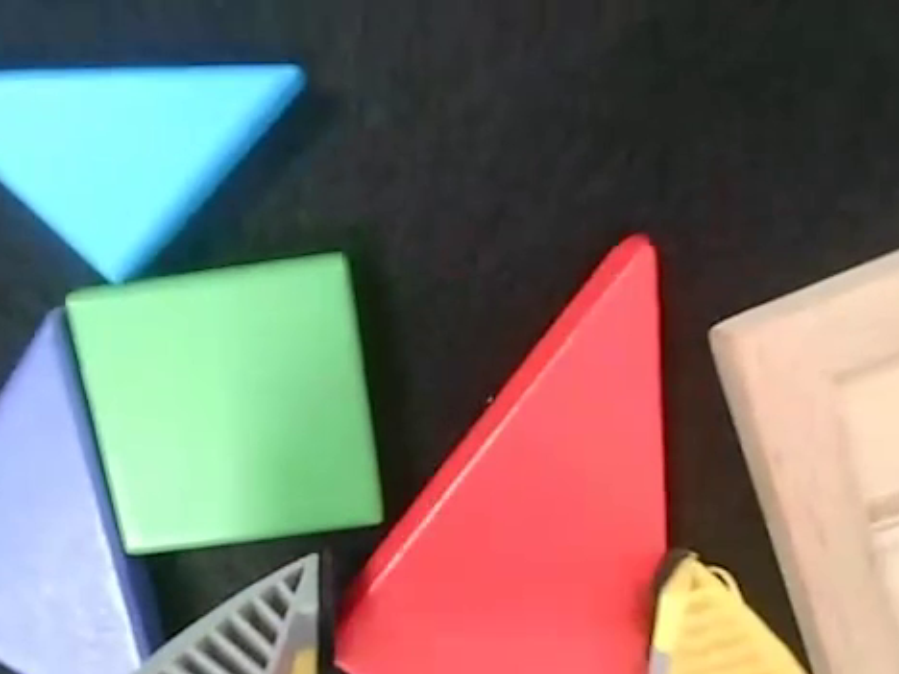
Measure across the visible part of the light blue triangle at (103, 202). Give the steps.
Real size ≈ 2.2 cm
Endpoints: (100, 67), (105, 276)
Size in pixels = √((105 - 100)² + (276 - 67)²) = 209 px
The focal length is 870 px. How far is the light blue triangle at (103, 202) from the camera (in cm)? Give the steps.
Distance from the camera = focal length · real size / size in pixels = 870 · 2.2 / 209 = 9.2 cm
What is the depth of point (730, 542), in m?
0.117
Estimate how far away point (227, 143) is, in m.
0.096
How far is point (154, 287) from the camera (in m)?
0.101
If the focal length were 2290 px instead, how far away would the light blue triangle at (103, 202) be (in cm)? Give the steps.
Distance from the camera = focal length · real size / size in pixels = 2290 · 2.2 / 209 = 24.1 cm
